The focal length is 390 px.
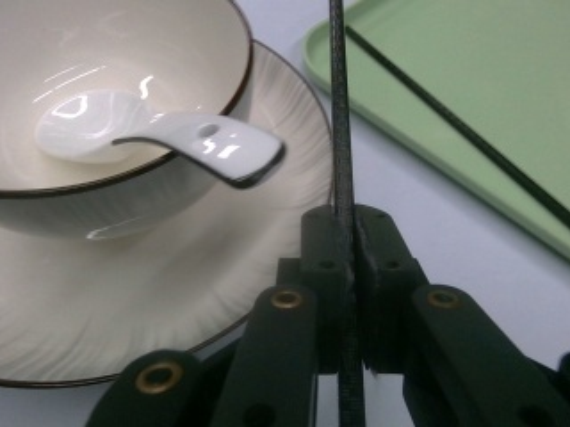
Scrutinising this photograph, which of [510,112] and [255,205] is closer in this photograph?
[255,205]

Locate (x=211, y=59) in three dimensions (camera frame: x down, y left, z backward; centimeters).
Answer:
(-6.2, 2.9, -15.7)

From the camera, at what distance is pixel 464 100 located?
0.229 meters

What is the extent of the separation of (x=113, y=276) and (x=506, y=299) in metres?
0.170

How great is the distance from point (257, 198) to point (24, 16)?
11.6cm

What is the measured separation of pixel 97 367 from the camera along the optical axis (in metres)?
0.131

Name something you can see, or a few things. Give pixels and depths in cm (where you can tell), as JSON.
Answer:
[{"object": "cream plate", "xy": [107, 294], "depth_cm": 15.5}, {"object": "white spoon", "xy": [187, 141], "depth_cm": 10.0}, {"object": "cream bowl", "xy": [0, 54], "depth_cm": 15.5}, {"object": "black chopstick", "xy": [337, 107]}]

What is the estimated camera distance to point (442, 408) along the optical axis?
0.191 ft

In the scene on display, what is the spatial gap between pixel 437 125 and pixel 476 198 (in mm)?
49

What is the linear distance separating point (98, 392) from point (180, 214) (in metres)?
0.075

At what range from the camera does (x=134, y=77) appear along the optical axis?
17.3 cm

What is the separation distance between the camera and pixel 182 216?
0.573ft

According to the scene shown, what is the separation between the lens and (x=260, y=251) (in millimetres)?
163

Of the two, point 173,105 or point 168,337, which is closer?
point 168,337

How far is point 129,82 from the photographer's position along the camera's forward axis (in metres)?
0.174

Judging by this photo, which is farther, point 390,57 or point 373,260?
point 390,57

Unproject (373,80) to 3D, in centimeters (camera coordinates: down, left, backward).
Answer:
(-8.1, -5.4, -23.2)

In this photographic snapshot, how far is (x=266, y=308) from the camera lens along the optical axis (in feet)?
0.219
